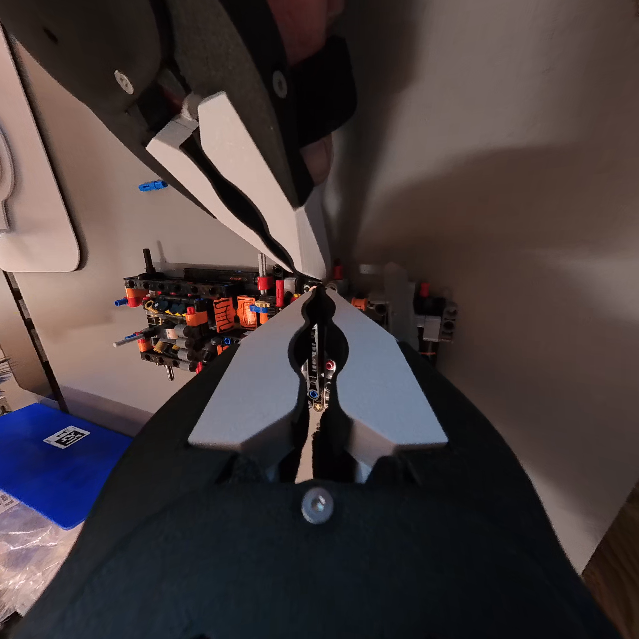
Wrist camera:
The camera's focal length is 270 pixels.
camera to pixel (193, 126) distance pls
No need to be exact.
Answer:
11 centimeters.
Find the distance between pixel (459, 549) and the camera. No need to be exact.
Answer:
4 centimeters.
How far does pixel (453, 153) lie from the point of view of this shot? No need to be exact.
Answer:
13 centimeters.
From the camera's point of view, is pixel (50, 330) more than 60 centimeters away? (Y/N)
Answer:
N.
